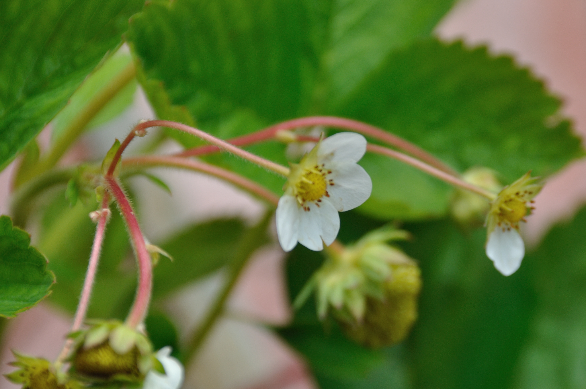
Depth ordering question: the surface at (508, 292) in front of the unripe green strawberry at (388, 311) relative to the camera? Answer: no
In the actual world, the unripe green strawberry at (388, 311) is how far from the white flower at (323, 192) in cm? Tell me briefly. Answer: Close to 3.2 cm.
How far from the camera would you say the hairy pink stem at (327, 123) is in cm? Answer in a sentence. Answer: It's 9.6 cm away.
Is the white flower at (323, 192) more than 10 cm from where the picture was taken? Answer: no
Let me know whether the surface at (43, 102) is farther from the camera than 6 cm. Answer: yes
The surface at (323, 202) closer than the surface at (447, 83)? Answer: yes
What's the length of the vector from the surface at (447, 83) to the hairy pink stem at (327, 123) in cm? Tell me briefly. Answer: Around 3.4 cm, point to point.
